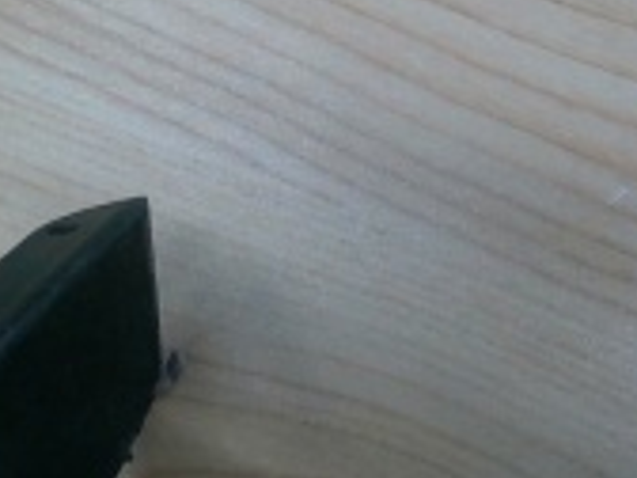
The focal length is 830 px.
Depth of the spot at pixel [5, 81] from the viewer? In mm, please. 124 mm.
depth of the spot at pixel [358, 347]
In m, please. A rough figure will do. 0.10 m.
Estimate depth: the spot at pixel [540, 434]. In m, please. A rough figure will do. 0.09 m.
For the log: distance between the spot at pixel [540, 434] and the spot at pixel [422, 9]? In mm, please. 65 mm.
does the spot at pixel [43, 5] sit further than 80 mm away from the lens Yes.
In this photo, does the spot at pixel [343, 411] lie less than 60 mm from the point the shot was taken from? No.
